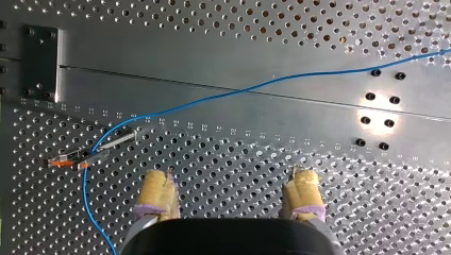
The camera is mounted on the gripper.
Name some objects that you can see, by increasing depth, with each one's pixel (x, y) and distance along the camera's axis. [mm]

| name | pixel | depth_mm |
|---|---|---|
| black bolt | [395, 100] | 406 |
| black bolt | [31, 32] | 427 |
| black metal bracket | [42, 55] | 434 |

